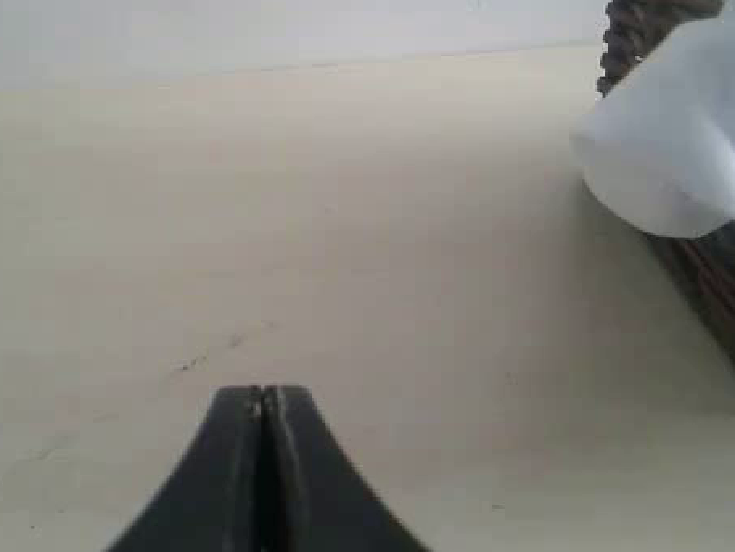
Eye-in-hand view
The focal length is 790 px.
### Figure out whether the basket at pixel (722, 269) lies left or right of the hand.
Going by the photo, right.

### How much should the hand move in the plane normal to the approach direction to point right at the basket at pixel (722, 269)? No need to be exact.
Move the gripper 8 in right and 3 in down.

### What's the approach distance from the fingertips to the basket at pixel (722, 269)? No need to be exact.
9 in from the fingertips.

